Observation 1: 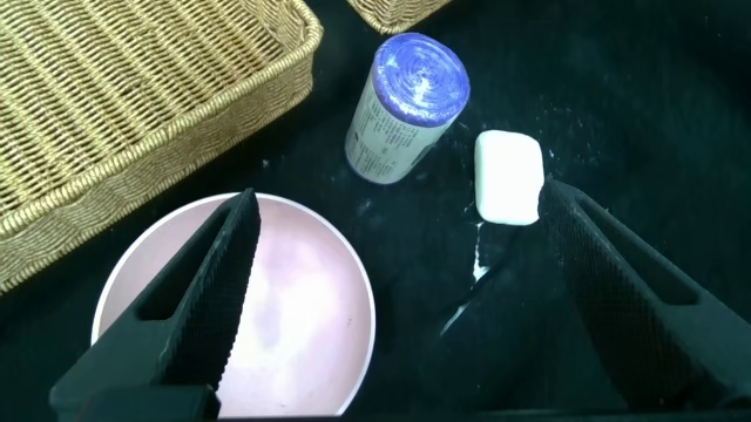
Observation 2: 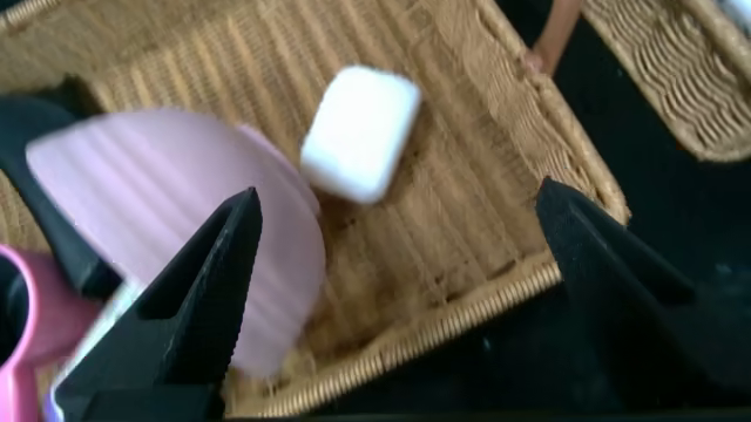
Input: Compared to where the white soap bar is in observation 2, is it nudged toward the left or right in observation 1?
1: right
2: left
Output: 1
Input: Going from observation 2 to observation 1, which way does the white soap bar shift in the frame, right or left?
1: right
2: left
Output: 1
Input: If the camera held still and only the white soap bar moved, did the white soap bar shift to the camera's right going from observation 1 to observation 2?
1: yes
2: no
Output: 2
